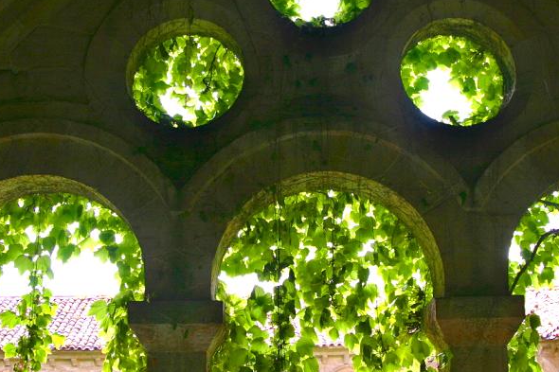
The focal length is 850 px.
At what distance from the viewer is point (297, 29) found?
4.66 metres

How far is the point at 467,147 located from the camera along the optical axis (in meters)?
4.46

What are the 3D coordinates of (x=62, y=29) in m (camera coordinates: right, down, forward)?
(-1.19, -0.86, 4.73)

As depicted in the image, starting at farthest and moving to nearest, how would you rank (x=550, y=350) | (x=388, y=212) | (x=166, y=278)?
(x=550, y=350), (x=388, y=212), (x=166, y=278)

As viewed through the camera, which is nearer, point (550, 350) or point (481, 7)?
point (481, 7)

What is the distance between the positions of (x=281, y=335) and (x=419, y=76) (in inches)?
74.3

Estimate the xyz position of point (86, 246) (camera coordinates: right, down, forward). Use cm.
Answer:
(-115, 36, 515)

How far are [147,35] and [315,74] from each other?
96 centimetres

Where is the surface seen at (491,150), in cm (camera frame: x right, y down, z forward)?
(112, -18, 445)

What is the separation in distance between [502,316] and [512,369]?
2.29 ft

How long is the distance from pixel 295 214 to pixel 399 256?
66 centimetres

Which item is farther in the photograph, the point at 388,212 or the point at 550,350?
the point at 550,350

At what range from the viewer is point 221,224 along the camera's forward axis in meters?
4.34

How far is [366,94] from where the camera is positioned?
15.0 feet

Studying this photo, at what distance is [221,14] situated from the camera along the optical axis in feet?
15.4

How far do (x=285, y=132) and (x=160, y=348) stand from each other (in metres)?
1.26

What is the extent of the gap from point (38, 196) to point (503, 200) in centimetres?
268

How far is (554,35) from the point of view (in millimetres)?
4652

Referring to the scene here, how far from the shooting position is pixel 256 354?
4669mm

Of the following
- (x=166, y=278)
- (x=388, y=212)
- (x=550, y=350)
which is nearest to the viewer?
(x=166, y=278)

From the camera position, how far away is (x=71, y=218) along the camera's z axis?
16.7ft

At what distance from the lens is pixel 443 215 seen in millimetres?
4328
